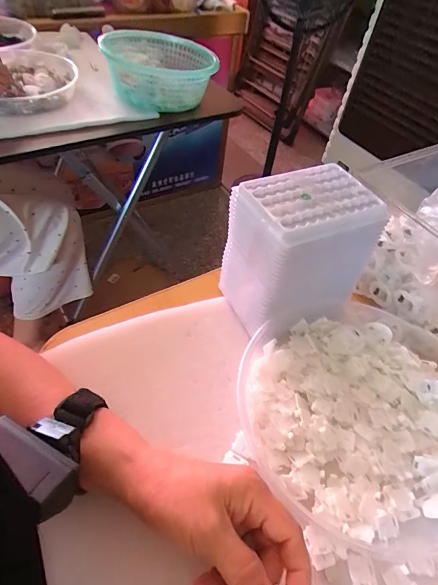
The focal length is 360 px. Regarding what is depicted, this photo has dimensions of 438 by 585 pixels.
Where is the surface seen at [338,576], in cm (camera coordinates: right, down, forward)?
(9.0, 21.3, 27.3)

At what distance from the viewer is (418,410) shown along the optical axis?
0.354 meters

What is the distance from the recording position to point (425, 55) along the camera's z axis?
3.533 ft

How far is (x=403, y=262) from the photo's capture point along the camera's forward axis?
0.418 m

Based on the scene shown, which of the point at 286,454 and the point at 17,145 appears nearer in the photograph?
the point at 286,454

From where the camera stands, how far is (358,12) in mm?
1595

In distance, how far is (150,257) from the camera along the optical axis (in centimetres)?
151.4

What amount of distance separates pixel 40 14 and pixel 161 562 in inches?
50.87

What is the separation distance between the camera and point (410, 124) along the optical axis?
1.171m

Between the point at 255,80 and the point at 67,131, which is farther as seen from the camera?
the point at 255,80

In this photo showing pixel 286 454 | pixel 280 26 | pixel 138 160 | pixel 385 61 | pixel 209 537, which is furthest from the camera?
pixel 280 26

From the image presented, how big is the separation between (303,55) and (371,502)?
1.961 m

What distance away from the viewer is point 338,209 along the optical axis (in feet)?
1.096

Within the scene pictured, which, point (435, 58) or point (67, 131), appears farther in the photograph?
point (435, 58)

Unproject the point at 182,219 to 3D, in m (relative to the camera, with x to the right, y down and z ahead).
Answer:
(-0.167, -0.332, 1.662)

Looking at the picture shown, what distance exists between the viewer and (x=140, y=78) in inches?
27.05

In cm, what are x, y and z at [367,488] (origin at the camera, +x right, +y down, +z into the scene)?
(12.6, 16.6, 31.0)

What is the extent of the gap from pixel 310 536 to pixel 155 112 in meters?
0.783

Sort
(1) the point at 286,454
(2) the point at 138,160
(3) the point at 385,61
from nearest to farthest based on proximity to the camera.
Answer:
(1) the point at 286,454 < (3) the point at 385,61 < (2) the point at 138,160

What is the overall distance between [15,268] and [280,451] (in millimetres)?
797

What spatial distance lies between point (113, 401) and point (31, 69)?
0.841m

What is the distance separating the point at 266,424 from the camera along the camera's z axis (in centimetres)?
33.2

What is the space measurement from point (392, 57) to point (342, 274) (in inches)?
42.20
